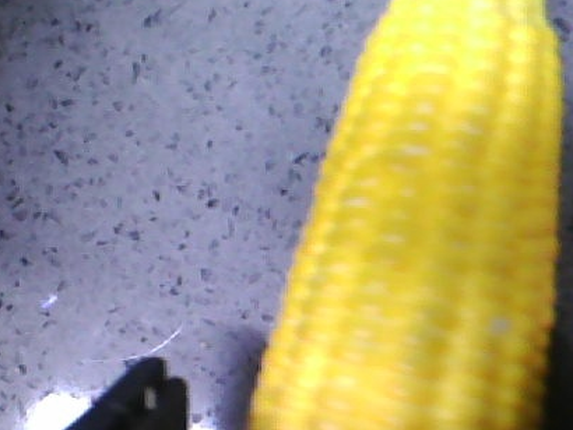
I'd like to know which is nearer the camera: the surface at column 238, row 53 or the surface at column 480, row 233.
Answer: The surface at column 480, row 233.
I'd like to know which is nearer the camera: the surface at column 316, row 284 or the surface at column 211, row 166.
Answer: The surface at column 316, row 284.
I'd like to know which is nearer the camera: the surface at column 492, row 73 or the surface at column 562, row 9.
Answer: The surface at column 492, row 73.
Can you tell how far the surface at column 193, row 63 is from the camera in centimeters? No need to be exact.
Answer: 16 cm.
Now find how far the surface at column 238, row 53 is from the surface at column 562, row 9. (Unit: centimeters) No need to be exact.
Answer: 7 cm.
